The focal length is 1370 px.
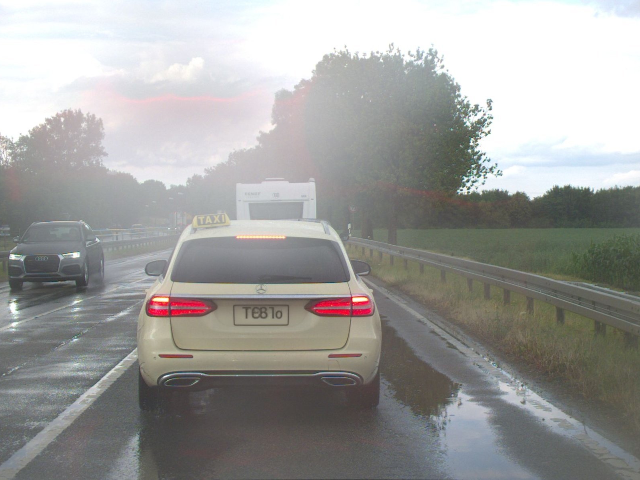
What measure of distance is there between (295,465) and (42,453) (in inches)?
64.4

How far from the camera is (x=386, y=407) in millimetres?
9857

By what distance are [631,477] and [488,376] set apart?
5.07 metres

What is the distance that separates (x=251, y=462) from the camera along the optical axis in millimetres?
9249

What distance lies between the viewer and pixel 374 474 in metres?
8.19

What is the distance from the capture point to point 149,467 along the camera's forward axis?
906 cm

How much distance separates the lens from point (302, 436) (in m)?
9.47

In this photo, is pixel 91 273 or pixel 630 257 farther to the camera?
pixel 630 257

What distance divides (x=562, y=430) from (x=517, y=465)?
4.40 ft

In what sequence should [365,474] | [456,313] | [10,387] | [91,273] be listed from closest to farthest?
1. [365,474]
2. [10,387]
3. [456,313]
4. [91,273]

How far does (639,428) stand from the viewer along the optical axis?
370 inches

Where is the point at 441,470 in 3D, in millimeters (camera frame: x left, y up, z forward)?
(-734, -1387, 8294)

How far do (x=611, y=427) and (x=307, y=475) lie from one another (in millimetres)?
2840

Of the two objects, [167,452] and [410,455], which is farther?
[167,452]

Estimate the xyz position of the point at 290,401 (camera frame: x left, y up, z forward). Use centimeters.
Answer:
(20, -110, 940)

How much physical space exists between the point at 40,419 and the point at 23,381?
270 cm

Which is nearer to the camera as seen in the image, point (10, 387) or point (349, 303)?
point (349, 303)

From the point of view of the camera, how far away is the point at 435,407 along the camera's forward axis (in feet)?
30.8

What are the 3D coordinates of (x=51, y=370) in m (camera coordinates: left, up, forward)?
(2.69, -1.29, 13.75)

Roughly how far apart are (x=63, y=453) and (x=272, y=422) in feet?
5.47

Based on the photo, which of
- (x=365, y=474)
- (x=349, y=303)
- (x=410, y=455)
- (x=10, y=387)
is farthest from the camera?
(x=10, y=387)

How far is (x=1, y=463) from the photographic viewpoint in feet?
27.8

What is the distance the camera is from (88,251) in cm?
3281
